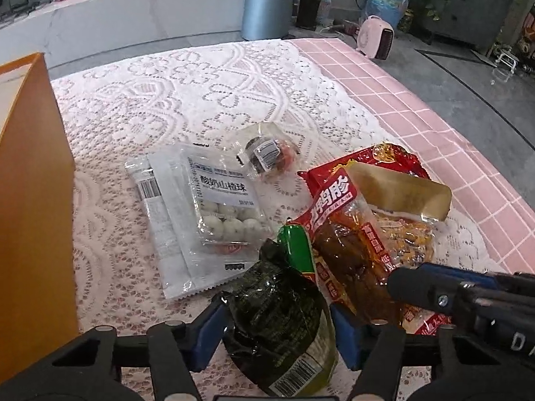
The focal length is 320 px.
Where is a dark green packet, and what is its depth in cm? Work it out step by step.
Location: (279, 340)
Endpoints: (236, 364), (320, 292)
Apparent span = √((320 - 236)² + (364 - 292)²) = 111 px
Real span ≈ 6.3 cm
Depth = focal length × real span / apparent span = 320 × 6.3 / 111 = 18.2 cm
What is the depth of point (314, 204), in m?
0.232
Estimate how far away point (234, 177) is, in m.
0.243
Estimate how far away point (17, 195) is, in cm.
12.2
